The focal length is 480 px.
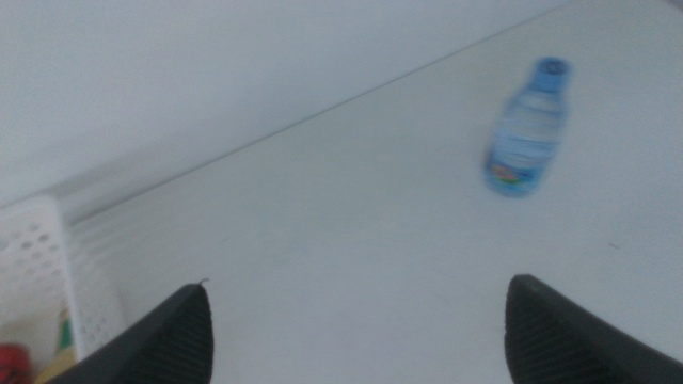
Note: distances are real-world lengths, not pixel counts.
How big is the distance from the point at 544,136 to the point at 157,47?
14.83 inches

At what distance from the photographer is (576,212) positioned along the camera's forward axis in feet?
1.715

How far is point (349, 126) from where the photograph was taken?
632mm

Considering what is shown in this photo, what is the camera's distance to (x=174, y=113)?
1.750 ft

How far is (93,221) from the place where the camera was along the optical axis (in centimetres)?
57.6

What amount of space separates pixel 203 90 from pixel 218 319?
246 millimetres

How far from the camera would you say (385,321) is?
1.542 ft

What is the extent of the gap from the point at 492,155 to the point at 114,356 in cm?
46.5

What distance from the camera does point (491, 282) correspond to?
485 mm

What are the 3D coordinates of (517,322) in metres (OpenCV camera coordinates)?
(0.039, 0.029, 0.111)

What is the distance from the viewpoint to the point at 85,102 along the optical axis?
474mm

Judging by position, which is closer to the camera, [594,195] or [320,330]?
[320,330]

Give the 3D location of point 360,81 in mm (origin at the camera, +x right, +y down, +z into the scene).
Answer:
(18, -150, 640)

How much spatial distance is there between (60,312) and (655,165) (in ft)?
2.178

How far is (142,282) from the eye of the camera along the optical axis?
52.2 cm

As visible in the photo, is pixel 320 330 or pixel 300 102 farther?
pixel 300 102

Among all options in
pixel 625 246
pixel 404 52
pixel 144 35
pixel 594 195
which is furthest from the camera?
pixel 404 52
